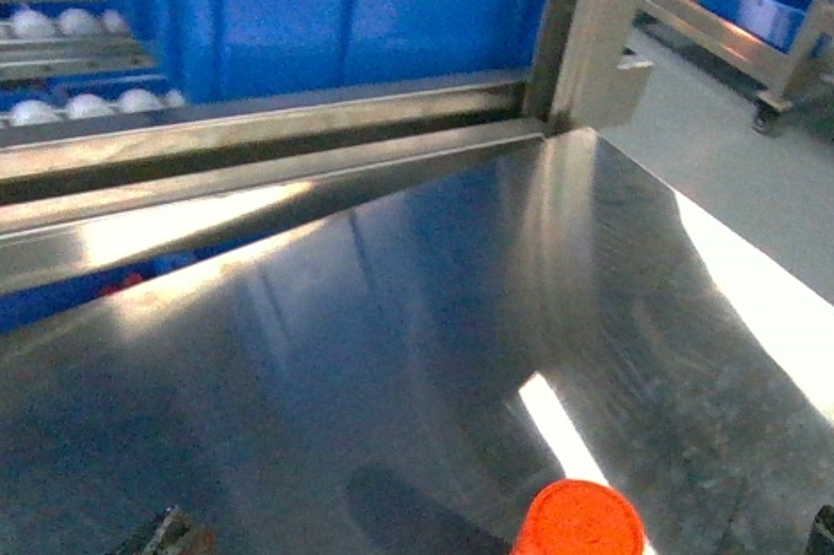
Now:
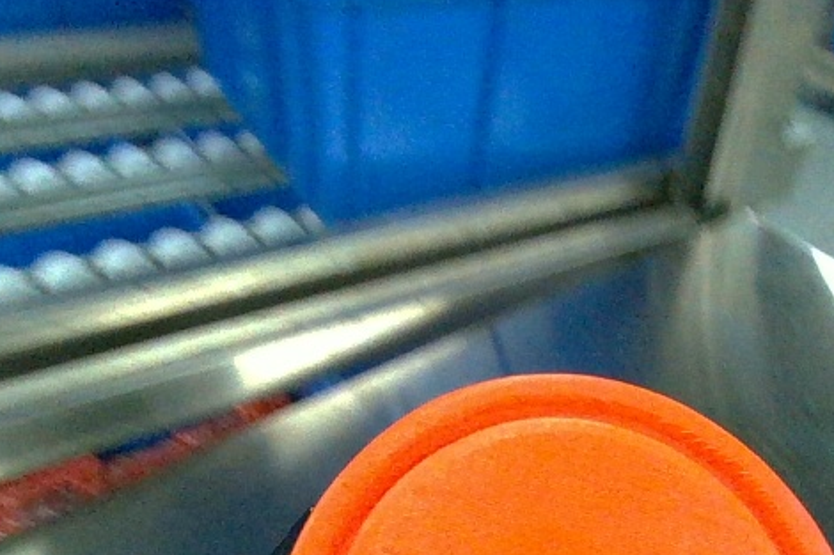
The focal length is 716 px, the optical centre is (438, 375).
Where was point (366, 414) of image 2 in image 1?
[225, 287]
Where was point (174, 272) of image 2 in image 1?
[25, 130]
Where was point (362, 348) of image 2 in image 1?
[225, 226]
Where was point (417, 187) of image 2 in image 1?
[282, 76]
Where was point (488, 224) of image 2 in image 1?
[350, 117]
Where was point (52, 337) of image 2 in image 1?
out of view
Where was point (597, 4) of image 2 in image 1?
out of view
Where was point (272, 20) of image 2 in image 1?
out of view
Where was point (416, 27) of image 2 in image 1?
out of view
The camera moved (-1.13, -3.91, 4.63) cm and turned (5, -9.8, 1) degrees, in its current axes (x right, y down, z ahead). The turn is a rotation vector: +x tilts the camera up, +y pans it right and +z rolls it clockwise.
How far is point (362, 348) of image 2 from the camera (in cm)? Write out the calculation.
Same point in image 1: (225, 226)
Lens distortion: small
With the camera's turn undone = (225, 226) rotated by (-5, 9.8, -1) degrees = (353, 297)
Shift in y = 297 − 348 = -51 px
Pixels from centre = 297 − 375 = -78 px
Depth = (focal length × move down − pixels from centre × move ahead) ÷ shift = (716 × (-3.91) − (-78) × 4.63) ÷ (-51) = (-2799.56 − (-361.14)) ÷ (-51) = -2438.42 ÷ (-51) = 47.8 cm
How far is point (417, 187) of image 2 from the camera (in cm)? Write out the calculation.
Same point in image 1: (282, 76)
Lens distortion: small
With the camera's turn undone = (282, 76) rotated by (-5, 9.8, -1) degrees = (405, 154)
Shift in y = 154 − 187 = -33 px
Pixels from centre = 154 − 375 = -221 px
Depth = (focal length × move down − pixels from centre × move ahead) ÷ shift = (716 × (-3.91) − (-221) × 4.63) ÷ (-33) = (-2799.56 − (-1023.23)) ÷ (-33) = -1776.33 ÷ (-33) = 53.8 cm
